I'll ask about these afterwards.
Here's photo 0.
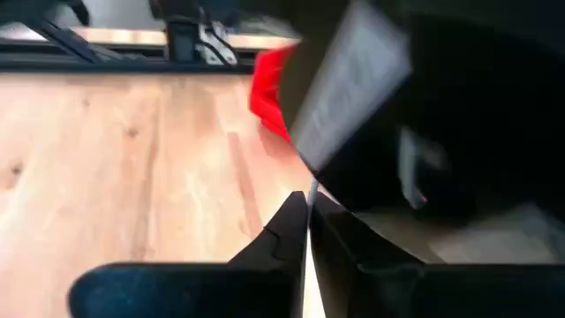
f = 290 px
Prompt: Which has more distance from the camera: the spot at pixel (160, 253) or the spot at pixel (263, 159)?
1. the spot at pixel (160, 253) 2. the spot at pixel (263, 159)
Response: 2.

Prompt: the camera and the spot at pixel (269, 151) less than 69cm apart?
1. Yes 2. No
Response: 1.

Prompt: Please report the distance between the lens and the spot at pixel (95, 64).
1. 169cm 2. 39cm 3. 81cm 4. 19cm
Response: 2.

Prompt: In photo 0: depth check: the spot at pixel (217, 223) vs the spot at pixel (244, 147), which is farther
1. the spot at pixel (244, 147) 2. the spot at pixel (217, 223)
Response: 1.

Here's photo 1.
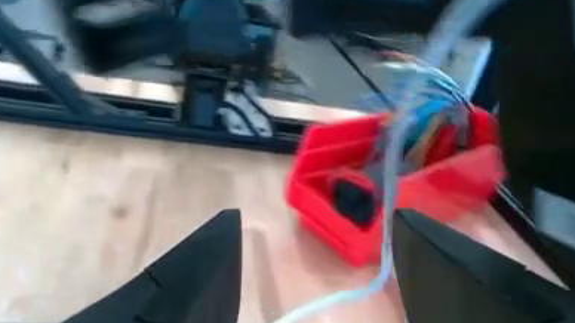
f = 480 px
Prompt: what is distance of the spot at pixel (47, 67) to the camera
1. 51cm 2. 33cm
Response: 1.

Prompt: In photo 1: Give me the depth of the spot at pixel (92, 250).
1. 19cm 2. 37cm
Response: 2.

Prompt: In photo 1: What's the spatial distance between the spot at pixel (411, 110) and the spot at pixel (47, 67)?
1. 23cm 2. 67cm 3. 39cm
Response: 3.

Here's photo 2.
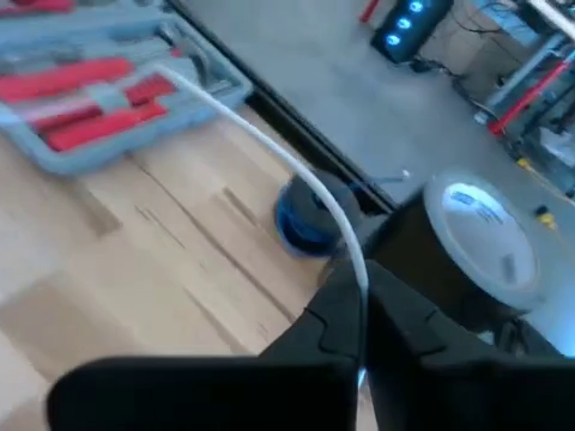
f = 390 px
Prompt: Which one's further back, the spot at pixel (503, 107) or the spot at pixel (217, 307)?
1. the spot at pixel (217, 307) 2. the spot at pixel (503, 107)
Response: 2.

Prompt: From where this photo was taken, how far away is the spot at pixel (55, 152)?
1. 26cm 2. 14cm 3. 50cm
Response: 1.

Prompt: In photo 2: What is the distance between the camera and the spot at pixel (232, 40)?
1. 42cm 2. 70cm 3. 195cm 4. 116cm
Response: 3.

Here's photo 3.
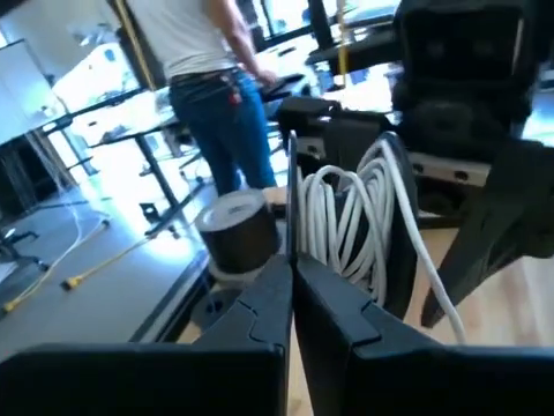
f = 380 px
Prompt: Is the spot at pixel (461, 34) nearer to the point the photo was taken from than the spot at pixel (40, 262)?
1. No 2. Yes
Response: 2.

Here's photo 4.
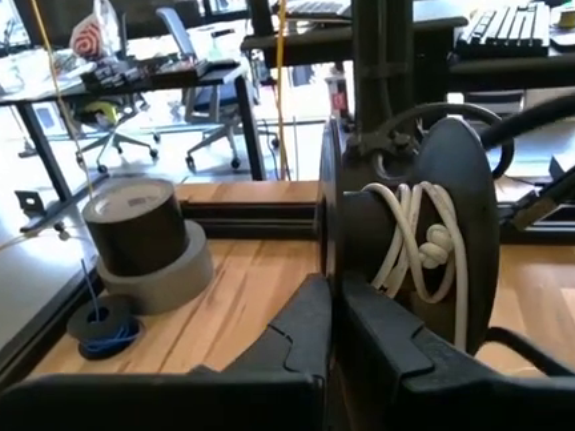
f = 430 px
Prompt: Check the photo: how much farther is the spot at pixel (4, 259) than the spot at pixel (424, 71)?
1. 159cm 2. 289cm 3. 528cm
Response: 1.

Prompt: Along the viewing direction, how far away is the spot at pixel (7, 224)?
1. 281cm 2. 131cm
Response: 1.

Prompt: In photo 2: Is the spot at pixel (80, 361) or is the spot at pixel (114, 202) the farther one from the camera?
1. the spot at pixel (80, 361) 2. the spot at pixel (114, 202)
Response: 2.

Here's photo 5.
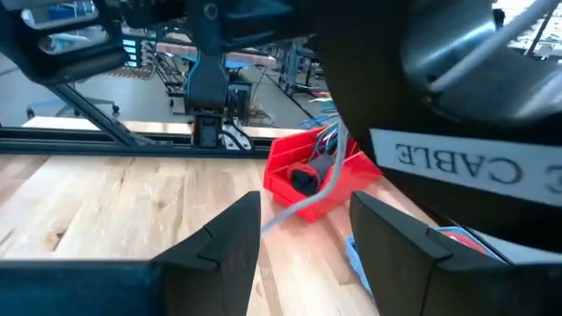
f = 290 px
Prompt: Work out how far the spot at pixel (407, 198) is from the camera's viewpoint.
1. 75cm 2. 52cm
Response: 2.

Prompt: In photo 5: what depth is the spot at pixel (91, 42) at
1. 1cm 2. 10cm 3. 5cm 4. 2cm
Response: 2.

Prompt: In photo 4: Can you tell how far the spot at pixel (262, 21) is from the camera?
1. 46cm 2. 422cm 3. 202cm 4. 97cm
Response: 4.

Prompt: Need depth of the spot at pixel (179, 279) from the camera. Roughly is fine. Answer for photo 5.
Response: 4cm

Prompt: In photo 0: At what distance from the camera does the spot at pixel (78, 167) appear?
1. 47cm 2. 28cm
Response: 2.

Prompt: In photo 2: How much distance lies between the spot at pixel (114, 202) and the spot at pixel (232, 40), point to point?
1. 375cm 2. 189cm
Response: 2.

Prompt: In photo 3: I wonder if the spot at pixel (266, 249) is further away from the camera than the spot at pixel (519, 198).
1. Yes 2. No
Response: 1.

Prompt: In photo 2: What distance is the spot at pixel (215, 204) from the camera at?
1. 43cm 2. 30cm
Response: 2.

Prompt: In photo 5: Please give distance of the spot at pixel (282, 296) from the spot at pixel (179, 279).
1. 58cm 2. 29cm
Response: 2.

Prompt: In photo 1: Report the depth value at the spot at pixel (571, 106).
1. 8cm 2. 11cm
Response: 1.

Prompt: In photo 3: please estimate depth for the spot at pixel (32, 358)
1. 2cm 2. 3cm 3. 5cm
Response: 2.

